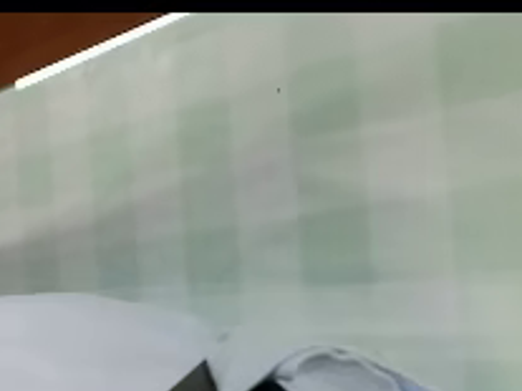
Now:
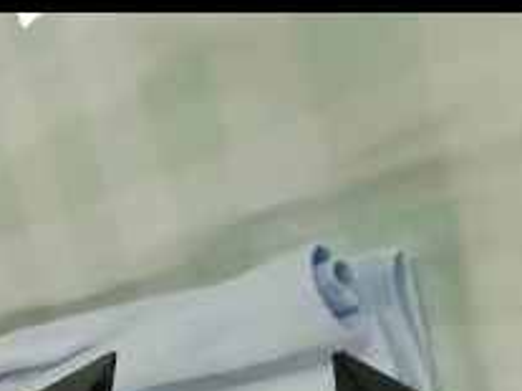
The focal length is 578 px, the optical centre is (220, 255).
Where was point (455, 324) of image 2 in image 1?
out of view
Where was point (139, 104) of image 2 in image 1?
[296, 221]
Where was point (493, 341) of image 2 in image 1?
out of view
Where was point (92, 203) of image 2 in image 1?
[218, 286]
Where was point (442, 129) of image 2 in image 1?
out of view
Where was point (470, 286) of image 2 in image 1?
out of view
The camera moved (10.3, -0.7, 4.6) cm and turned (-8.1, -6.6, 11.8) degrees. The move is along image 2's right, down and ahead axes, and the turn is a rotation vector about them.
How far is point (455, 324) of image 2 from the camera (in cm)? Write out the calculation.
Match in image 1: out of view, so can't triangulate
Estimated depth: about 18.9 cm
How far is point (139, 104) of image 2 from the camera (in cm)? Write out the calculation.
Match in image 1: (296, 221)
Lens distortion: small
Without the rotation = (296, 221) rotated by (8.1, 6.6, -11.8) degrees = (349, 114)
Shift in x = 349 - 139 = 210 px
Pixels from centre = 349 - 220 = 129 px
Depth = (focal length * move right - pixels from centre * move ahead) / shift = (578 * 10.3 - 129 * 4.6) / 210 = (5953.4 - 593.4) / 210 = 5360 / 210 = 25.5 cm
